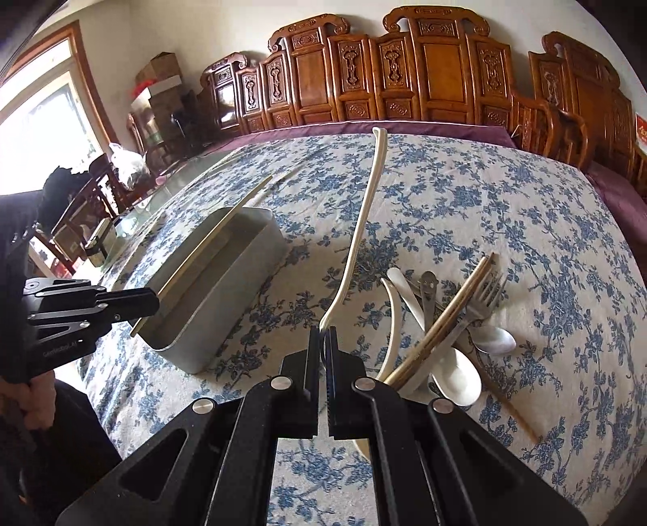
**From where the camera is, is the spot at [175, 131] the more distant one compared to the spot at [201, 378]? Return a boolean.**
true

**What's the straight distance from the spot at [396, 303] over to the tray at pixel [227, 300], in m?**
roughly 0.164 metres

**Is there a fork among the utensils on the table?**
Yes, there is a fork among the utensils.

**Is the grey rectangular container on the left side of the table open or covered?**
Open

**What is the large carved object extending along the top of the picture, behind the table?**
A carved wooden bench backrest

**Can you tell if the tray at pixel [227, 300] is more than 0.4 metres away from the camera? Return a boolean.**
false

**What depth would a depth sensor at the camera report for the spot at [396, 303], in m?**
roughly 0.217 metres

